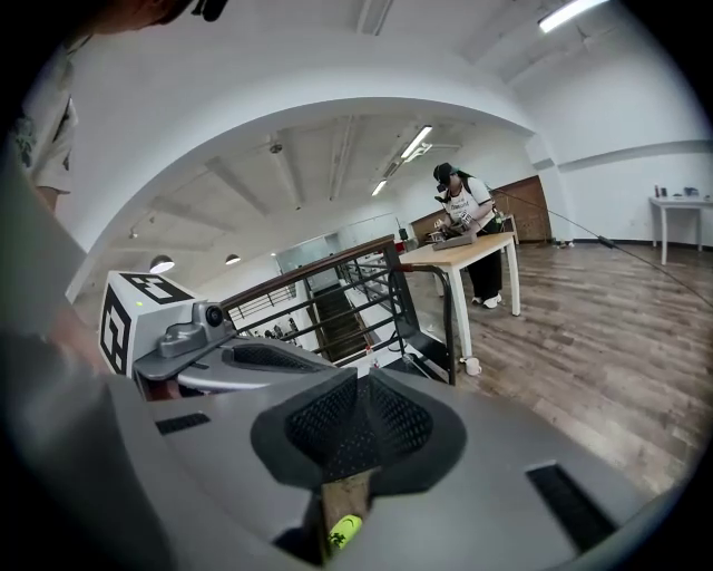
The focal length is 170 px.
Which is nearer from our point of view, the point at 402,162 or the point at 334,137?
the point at 334,137

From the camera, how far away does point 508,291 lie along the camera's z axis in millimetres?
1583

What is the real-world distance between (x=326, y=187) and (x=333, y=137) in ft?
8.56

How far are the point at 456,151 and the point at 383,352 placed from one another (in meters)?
5.24

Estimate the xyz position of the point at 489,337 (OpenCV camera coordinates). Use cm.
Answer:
(108.9, 39.8, 113.5)

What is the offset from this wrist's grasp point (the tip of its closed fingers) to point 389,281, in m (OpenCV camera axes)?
(0.204, -0.095, 0.880)

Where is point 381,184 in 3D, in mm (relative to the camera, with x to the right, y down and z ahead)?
(847, -3482, 5071)

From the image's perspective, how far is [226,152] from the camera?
7.286 feet

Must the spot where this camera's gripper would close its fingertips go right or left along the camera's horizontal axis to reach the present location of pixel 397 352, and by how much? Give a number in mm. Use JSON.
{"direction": "right", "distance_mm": 342}

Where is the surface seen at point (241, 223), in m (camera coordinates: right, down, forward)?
(-4.585, -2.594, 5.701)

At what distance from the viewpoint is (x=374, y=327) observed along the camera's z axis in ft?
4.00

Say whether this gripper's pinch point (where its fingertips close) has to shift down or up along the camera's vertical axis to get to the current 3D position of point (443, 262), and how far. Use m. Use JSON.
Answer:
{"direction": "up", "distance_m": 0.211}

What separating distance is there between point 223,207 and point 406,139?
5537mm

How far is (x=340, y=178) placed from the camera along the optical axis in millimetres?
4728

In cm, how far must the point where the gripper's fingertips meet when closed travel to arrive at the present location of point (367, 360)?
124.3

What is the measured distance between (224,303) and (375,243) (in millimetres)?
1107

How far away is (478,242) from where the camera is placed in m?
1.13

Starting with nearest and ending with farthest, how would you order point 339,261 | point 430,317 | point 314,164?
point 339,261
point 430,317
point 314,164

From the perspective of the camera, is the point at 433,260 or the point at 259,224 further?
the point at 259,224

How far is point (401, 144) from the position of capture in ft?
11.75

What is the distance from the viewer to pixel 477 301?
1678 mm

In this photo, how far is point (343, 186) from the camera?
18.421ft

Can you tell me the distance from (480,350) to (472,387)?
0.36 metres

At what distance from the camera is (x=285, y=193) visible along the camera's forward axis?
4.99 metres

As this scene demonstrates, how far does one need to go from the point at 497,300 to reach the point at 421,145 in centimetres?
372.1

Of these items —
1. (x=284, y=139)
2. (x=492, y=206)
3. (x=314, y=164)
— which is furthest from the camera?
(x=314, y=164)
